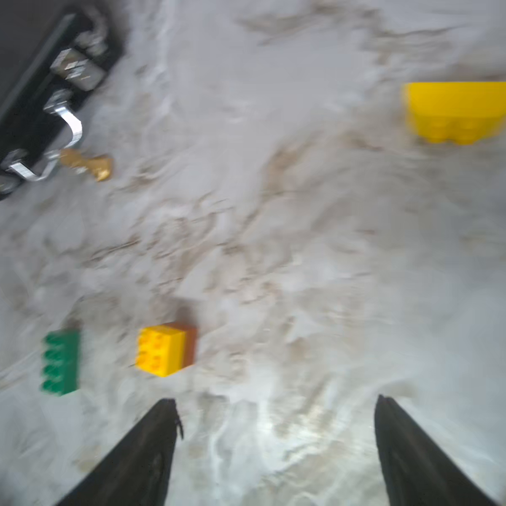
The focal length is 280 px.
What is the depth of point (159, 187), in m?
0.300
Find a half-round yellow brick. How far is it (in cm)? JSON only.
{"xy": [464, 111], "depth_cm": 16.4}
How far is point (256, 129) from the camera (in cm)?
25.7
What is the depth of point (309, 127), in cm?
23.6
